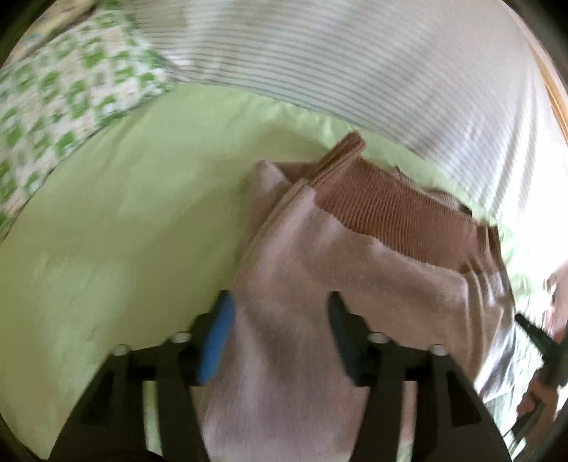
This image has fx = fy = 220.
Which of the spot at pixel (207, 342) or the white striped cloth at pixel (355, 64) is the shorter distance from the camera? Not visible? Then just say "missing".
The spot at pixel (207, 342).

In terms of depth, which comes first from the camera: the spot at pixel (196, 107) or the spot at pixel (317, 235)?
The spot at pixel (317, 235).

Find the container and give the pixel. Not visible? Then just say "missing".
missing

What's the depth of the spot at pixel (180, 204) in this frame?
Around 7.5 inches.

